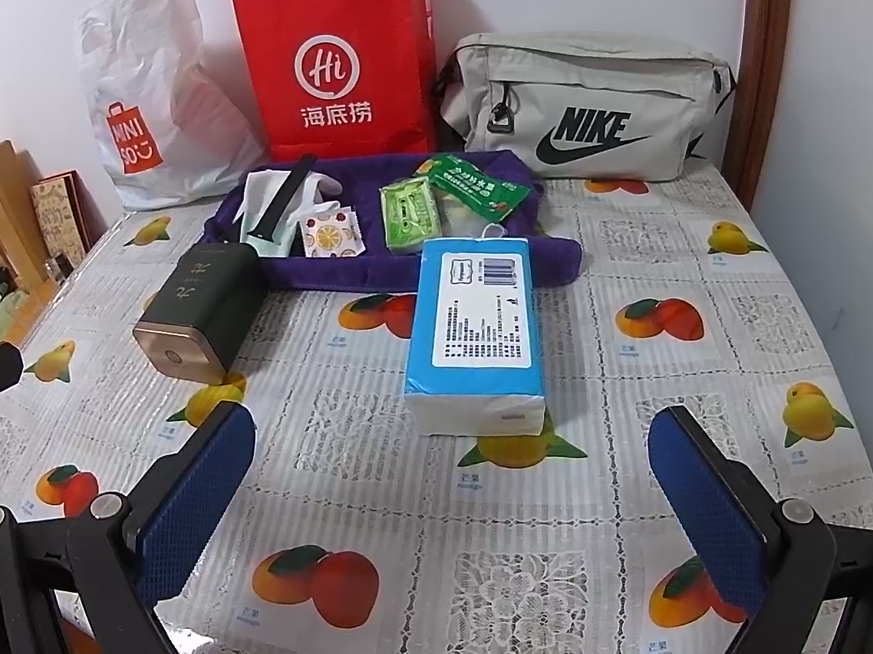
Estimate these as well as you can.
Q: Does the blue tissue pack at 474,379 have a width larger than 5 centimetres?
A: Yes.
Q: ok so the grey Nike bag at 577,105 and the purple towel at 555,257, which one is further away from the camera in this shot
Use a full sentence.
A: Of the grey Nike bag at 577,105 and the purple towel at 555,257, the camera is farther from the grey Nike bag.
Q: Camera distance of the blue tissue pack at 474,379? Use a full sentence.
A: The distance between the lens and the blue tissue pack at 474,379 is 11.4 inches.
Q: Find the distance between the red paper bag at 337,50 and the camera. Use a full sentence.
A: Relative to the camera, the red paper bag at 337,50 sits at a depth of 20.1 inches.
